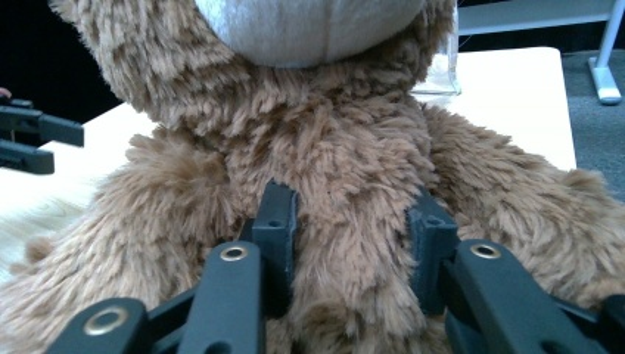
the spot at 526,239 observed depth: 94 mm
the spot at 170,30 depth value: 86 mm
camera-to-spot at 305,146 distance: 92 mm
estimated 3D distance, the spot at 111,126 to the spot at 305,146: 617 mm
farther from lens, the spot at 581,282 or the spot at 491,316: the spot at 581,282
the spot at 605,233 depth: 90 mm
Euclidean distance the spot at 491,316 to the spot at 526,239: 52 mm
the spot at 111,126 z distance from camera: 583 mm
